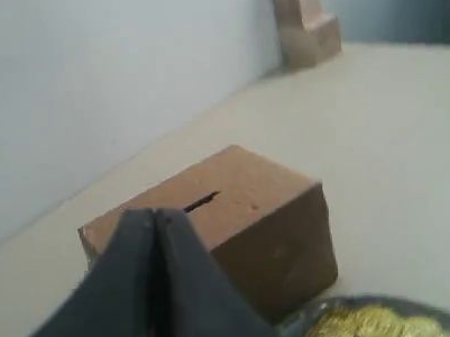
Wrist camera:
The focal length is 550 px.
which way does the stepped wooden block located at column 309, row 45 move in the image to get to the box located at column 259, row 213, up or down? down
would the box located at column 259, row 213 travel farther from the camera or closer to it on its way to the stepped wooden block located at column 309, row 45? farther
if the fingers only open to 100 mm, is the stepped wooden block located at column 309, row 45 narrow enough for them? yes
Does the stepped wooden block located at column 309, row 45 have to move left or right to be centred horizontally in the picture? left
